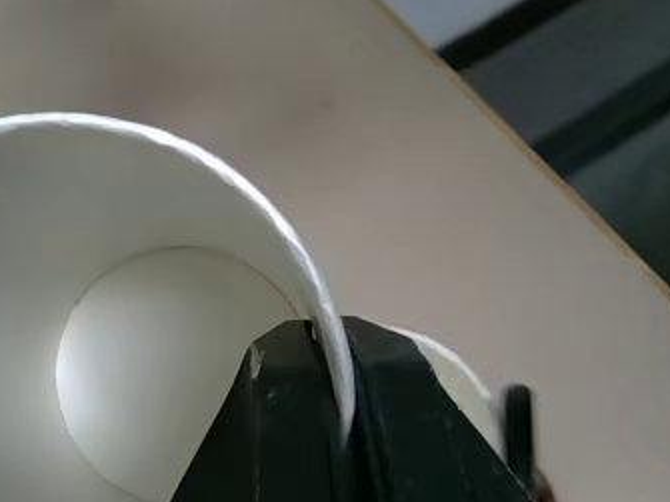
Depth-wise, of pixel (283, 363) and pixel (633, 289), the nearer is pixel (283, 363).
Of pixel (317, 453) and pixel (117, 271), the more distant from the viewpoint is pixel (117, 271).
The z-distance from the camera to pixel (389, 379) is 7.5 cm.
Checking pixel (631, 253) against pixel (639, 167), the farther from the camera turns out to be pixel (639, 167).
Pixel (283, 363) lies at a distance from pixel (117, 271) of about 6.9 cm.
